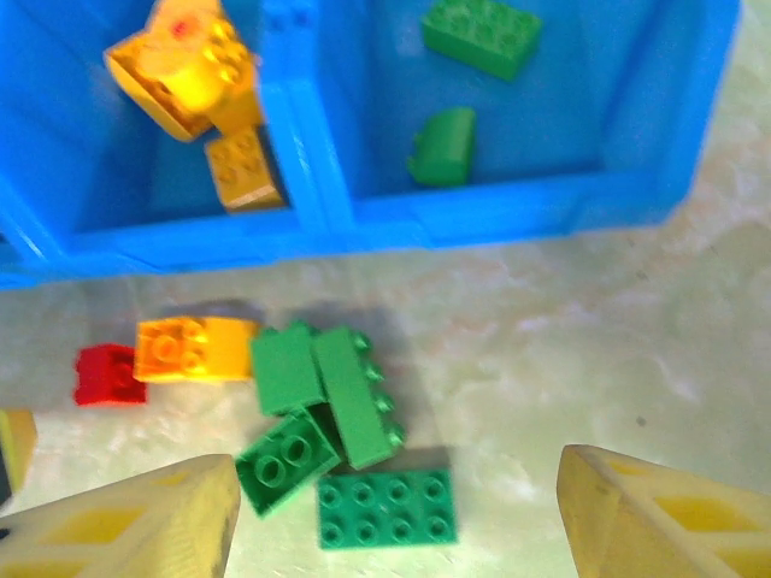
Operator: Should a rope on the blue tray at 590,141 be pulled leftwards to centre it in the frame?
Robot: yes
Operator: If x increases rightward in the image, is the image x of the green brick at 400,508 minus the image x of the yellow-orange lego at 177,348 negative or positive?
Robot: positive
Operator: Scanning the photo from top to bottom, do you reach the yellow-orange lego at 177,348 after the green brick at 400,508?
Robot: no
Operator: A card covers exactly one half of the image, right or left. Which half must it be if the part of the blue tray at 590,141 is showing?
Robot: left
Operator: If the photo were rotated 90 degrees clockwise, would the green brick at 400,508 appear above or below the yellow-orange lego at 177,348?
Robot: below
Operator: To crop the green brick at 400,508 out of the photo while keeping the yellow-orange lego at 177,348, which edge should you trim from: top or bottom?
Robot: bottom
